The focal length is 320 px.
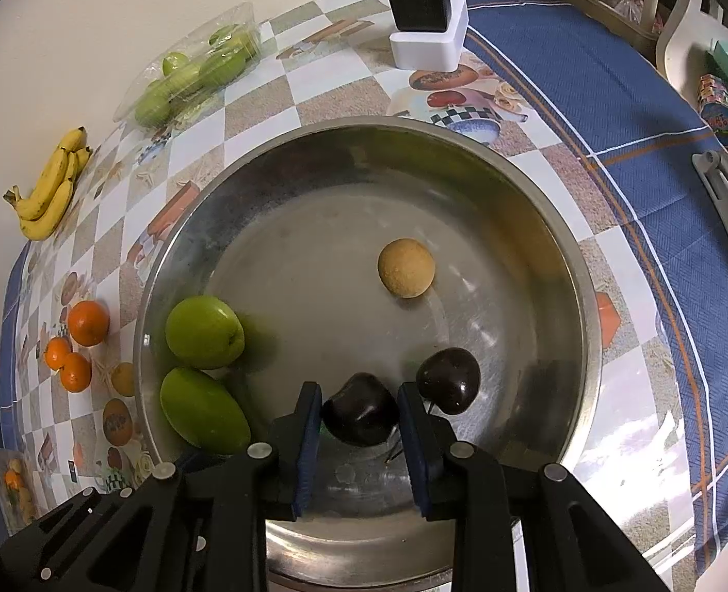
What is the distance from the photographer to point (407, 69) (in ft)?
0.65

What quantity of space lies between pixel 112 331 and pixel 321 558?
0.786 feet

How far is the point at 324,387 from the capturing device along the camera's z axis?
0.490 feet

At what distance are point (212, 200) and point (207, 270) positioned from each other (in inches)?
1.70

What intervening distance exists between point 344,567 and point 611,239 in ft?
0.68

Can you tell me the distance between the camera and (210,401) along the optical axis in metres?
0.14

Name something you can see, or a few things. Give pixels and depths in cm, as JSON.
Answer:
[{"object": "small tan fruit", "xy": [406, 268], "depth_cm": 13.2}, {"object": "green apple", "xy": [205, 332], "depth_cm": 14.1}]

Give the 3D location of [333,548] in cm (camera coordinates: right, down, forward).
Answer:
(-1.4, 11.9, 11.4)

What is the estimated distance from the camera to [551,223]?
0.11 m

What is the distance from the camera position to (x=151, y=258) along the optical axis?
21.1 cm

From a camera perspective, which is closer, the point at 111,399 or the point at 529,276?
the point at 529,276

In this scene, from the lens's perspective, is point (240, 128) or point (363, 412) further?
point (240, 128)

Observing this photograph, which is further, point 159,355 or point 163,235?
point 163,235

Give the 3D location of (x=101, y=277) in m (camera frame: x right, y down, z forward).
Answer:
(-0.258, -0.022, 0.232)

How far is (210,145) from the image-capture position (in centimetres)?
22.9

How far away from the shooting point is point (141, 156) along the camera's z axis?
0.27 metres

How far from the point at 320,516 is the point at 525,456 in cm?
10.3

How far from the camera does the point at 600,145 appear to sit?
14.3cm
